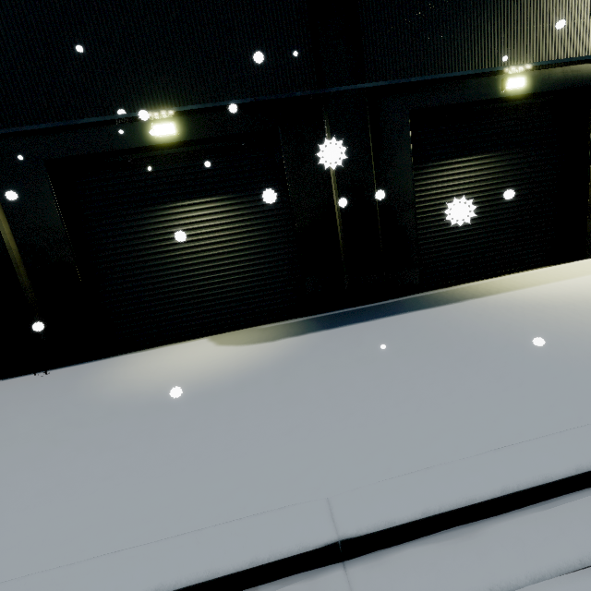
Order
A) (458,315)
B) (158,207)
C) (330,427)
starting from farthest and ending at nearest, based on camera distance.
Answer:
1. (158,207)
2. (458,315)
3. (330,427)

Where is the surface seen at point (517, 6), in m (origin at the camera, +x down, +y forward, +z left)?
(-6.59, 6.75, -5.07)

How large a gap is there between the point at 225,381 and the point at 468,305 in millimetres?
5151

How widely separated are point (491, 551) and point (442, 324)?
391 cm

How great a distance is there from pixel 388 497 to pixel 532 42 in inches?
397

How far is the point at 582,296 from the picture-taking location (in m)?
5.68

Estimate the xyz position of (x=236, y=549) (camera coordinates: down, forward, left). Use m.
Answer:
(1.83, 2.12, 0.42)

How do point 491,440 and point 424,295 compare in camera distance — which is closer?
point 491,440

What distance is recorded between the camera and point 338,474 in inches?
104

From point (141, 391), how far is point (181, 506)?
2752 mm

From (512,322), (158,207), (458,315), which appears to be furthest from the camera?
(158,207)

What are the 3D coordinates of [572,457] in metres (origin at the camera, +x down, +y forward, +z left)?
(1.30, 2.38, -2.22)

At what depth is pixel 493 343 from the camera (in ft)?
14.7

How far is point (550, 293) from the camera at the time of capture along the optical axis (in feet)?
20.1

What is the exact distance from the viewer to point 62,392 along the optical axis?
538 centimetres

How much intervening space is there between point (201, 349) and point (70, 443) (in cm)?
279

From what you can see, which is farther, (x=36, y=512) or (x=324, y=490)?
(x=36, y=512)

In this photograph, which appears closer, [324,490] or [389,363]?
[324,490]

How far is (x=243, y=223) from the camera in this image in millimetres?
7191

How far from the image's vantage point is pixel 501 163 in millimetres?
7805

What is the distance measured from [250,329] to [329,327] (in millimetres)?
1964

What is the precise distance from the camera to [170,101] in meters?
6.16

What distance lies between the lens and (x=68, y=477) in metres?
3.18
